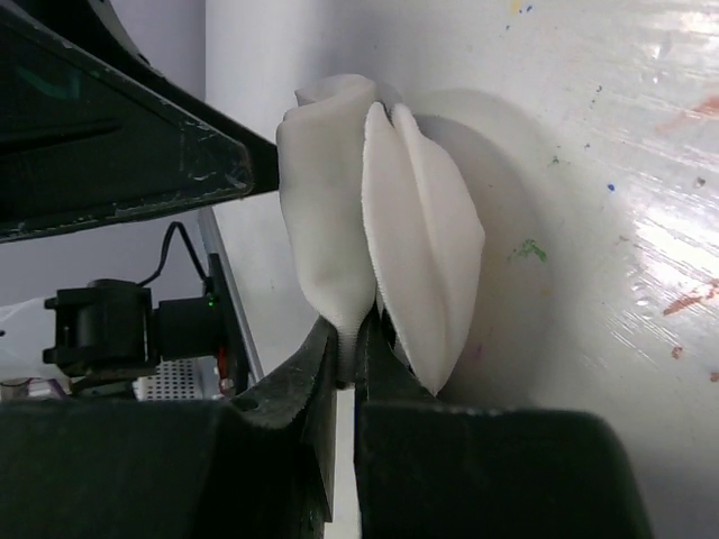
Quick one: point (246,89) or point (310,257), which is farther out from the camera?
point (246,89)
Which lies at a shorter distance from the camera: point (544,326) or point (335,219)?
point (544,326)
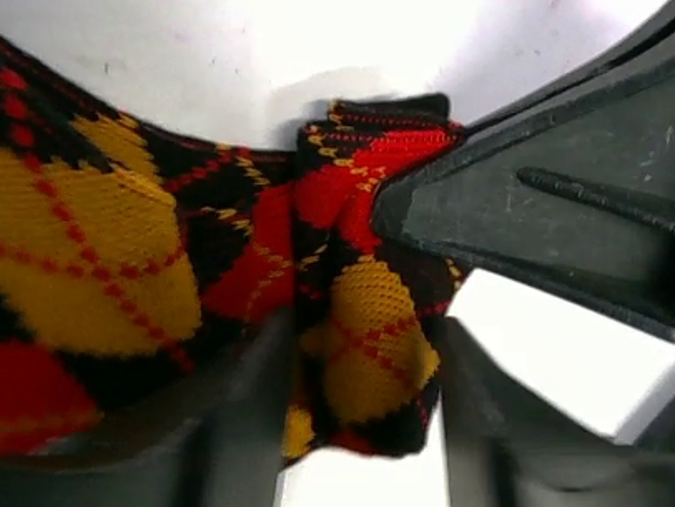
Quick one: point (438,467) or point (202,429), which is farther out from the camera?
point (438,467)
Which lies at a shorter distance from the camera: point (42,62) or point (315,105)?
point (42,62)
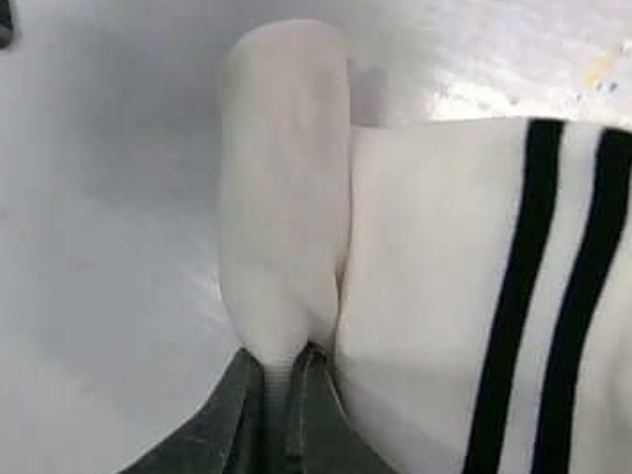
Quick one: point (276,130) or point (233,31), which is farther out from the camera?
point (233,31)
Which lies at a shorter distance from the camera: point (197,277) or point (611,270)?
point (611,270)
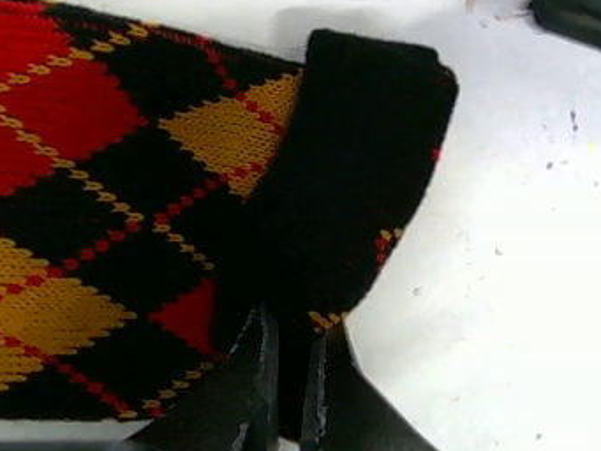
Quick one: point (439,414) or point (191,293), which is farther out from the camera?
point (439,414)
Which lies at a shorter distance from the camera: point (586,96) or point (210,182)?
point (210,182)
